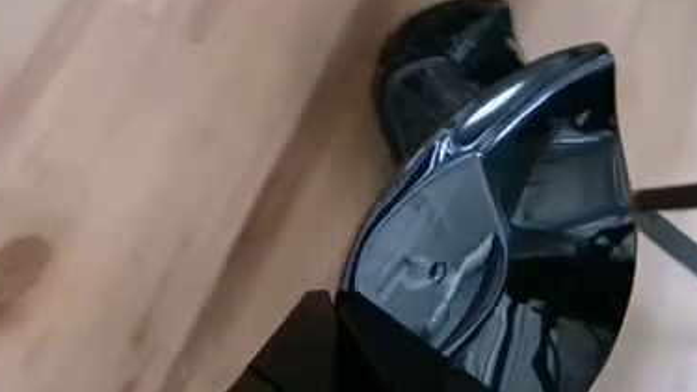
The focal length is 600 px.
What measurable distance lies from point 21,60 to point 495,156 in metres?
0.17

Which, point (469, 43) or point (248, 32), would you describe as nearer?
point (248, 32)

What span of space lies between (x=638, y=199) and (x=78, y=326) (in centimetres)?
29.7

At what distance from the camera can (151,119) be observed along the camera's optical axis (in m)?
0.22

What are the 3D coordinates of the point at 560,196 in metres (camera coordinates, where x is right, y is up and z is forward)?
(0.047, 0.000, 0.141)

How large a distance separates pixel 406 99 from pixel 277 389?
0.20m

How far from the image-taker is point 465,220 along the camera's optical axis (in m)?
0.13

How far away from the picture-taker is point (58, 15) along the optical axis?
20.8 centimetres

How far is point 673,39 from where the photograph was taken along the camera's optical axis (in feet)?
1.28

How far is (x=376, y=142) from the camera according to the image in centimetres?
27.4

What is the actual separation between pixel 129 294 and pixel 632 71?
30.6cm

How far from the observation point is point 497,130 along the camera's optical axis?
0.420ft

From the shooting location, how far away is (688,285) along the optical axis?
37.7 centimetres

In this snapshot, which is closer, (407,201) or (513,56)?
(407,201)

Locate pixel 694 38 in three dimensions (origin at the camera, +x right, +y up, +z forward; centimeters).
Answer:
(21.3, 9.8, 40.0)

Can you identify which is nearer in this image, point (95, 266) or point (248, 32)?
point (95, 266)

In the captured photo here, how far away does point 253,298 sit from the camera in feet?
0.78

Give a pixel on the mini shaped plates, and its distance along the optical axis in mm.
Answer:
(493,248), 134 mm
